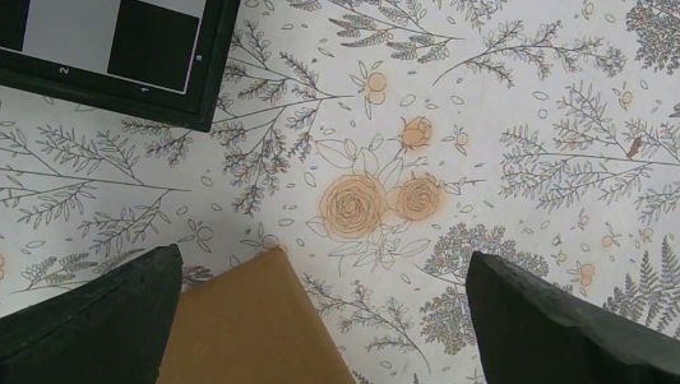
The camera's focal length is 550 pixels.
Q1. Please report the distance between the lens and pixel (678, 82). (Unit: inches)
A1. Approximately 14.2 inches

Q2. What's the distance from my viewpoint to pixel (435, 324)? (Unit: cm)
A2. Approximately 35.6 centimetres

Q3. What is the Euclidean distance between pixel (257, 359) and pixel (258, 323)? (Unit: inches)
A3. Approximately 1.0 inches

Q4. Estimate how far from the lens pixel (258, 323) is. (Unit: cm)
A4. Approximately 23.9 centimetres

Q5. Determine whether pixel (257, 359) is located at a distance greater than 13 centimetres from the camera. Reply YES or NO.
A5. YES

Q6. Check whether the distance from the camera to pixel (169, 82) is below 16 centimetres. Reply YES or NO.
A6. NO

